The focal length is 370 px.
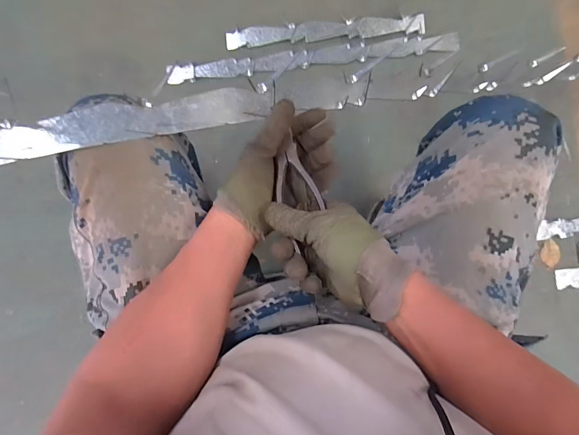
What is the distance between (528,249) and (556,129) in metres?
0.147

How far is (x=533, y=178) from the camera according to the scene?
1.347 feet

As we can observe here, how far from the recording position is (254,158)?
1.289ft

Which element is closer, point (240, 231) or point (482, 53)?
point (240, 231)

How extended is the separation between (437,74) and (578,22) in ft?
1.811

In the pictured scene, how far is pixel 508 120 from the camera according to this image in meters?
0.417

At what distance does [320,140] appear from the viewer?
432 mm

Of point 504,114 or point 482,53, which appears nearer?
point 504,114

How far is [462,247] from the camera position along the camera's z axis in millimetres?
412

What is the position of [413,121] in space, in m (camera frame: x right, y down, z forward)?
(0.265, -0.205, 0.789)

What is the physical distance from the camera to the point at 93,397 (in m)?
0.269

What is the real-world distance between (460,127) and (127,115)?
1.263ft

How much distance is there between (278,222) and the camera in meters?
0.378

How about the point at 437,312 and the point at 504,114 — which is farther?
the point at 504,114

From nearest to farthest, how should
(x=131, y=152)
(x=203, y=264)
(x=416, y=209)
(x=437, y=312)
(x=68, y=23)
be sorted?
1. (x=437, y=312)
2. (x=203, y=264)
3. (x=131, y=152)
4. (x=416, y=209)
5. (x=68, y=23)

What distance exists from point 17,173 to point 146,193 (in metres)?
0.729

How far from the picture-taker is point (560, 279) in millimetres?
834

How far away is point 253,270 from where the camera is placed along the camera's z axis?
464 millimetres

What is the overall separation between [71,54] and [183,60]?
24.1 centimetres

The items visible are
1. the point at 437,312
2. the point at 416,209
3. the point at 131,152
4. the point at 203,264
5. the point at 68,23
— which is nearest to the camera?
the point at 437,312

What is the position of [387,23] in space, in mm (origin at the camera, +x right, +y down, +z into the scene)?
(221, -434, 826)

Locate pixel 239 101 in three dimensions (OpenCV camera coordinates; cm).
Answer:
(-5.9, -13.6, 43.0)

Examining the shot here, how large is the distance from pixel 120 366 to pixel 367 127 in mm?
692
